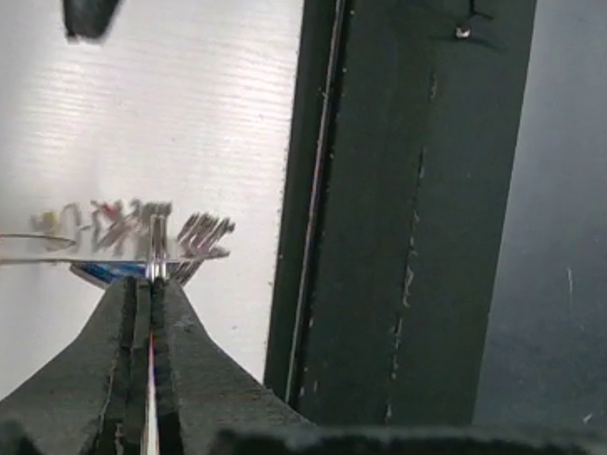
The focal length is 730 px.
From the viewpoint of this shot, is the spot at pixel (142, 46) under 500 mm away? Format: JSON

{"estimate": true}

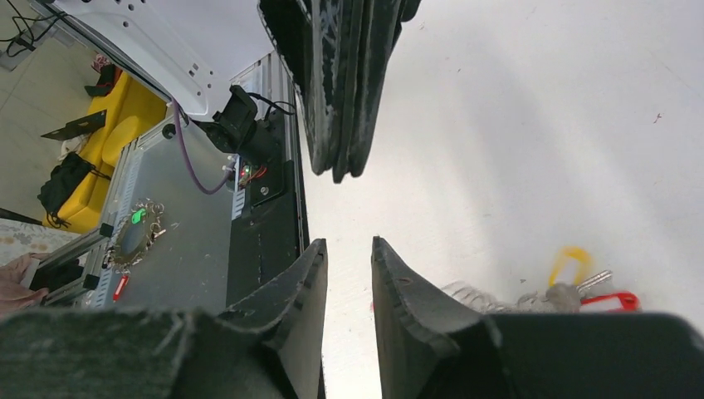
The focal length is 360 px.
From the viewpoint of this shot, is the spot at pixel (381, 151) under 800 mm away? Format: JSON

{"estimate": true}

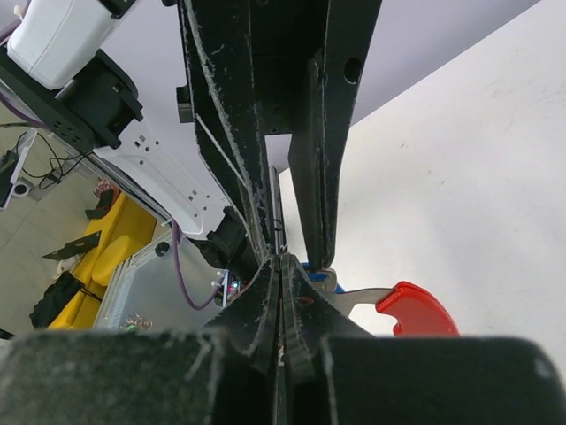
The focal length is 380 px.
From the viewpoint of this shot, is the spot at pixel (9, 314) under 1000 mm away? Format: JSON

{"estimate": false}

